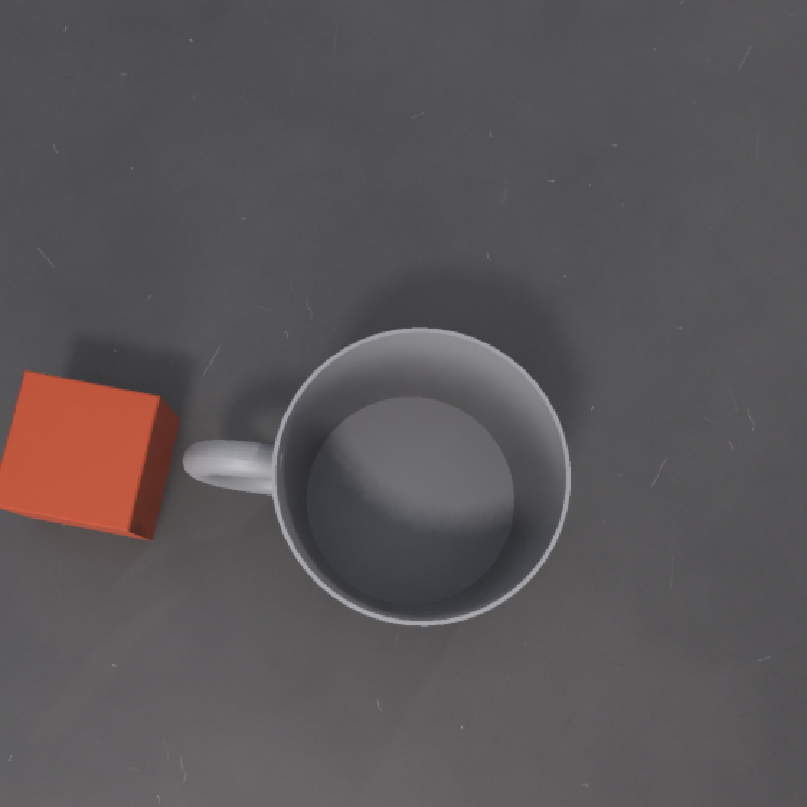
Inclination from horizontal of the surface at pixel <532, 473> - 84 deg
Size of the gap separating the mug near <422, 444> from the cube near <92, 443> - 1.2 cm
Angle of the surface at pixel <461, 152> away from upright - 90 deg
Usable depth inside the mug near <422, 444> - 6.7 cm
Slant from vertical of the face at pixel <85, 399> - 90 deg
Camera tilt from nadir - 11 deg
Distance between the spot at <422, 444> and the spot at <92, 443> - 10.6 cm
